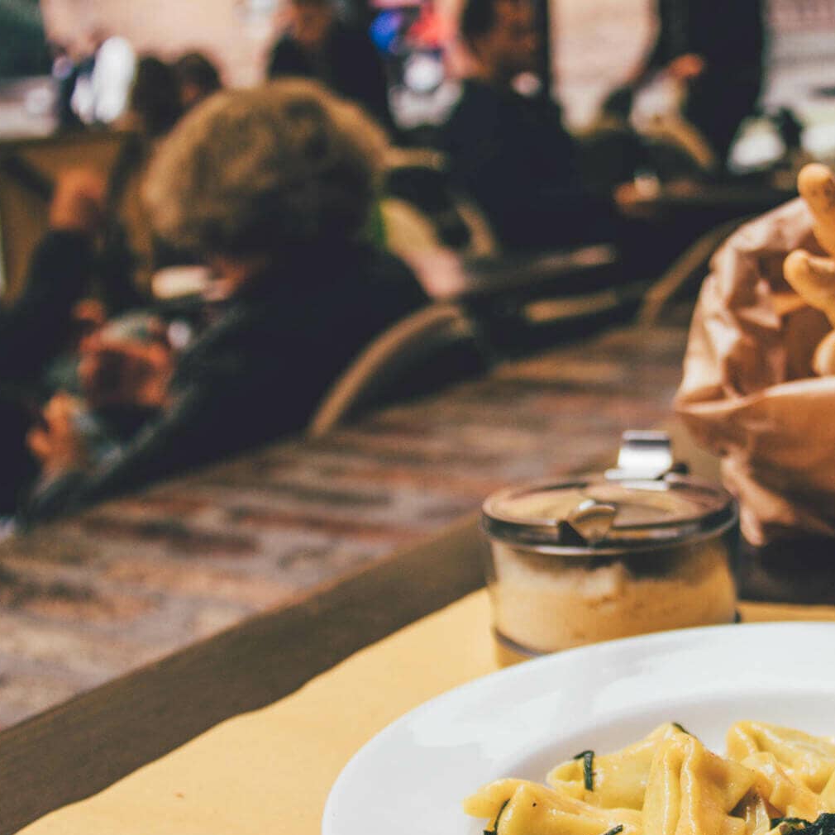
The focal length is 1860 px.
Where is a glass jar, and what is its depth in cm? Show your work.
Position in the image: (606, 559)
Edges: (489, 577), (736, 541)
Size in pixels = sqrt((736 - 489)^2 + (577 - 541)^2) = 250 px
Actual size ≈ 8.0 cm
Distance from the camera = focal length * actual size / size in pixels = 1860 * 8.0 / 250 = 59.5 cm
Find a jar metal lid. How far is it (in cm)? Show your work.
Position in the image: (606, 513)
Edges: (481, 518), (736, 508)
Size in pixels = sqrt((736 - 481)^2 + (518 - 508)^2) = 255 px
Actual size ≈ 8.2 cm
Distance from the camera = focal length * actual size / size in pixels = 1860 * 8.2 / 255 = 59.8 cm
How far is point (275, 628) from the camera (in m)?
0.659
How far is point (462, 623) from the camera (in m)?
0.658
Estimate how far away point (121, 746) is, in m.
0.573
